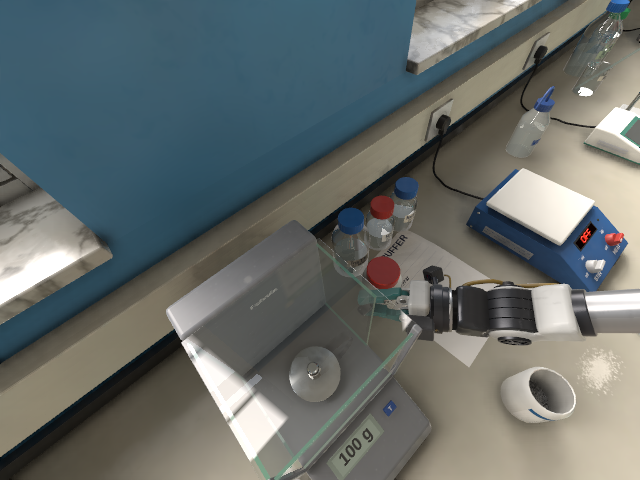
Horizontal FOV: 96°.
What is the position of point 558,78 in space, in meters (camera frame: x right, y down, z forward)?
(0.947, -0.641, 1.149)

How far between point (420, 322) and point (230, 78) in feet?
1.37

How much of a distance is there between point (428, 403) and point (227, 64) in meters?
0.65

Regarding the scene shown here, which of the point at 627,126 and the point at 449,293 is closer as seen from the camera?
the point at 449,293

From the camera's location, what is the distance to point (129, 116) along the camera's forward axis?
0.34 meters

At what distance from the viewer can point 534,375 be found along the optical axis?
516 millimetres

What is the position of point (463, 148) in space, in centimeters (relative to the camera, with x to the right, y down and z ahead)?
(47.1, -30.0, 95.0)

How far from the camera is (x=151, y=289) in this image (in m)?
0.45

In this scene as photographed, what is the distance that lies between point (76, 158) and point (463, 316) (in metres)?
0.50

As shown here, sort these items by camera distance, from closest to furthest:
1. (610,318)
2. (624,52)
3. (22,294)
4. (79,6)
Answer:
1. (79,6)
2. (610,318)
3. (22,294)
4. (624,52)

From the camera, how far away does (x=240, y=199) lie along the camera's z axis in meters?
0.53

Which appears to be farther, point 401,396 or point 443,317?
point 401,396

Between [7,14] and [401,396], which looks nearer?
[7,14]

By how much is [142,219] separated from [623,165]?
124.3cm

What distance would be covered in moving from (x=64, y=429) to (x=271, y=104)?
0.70 m

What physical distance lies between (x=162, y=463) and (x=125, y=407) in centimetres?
13.8

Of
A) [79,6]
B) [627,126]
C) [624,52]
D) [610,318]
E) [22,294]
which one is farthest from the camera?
[624,52]

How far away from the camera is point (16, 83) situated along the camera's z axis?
26.3 centimetres

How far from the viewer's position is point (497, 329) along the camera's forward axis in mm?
370

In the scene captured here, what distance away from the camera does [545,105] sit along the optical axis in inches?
30.77

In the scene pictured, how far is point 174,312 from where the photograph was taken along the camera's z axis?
1.153 ft

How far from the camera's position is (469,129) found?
39.59 inches

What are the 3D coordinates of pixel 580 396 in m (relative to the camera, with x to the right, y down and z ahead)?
(0.476, 0.286, 0.529)
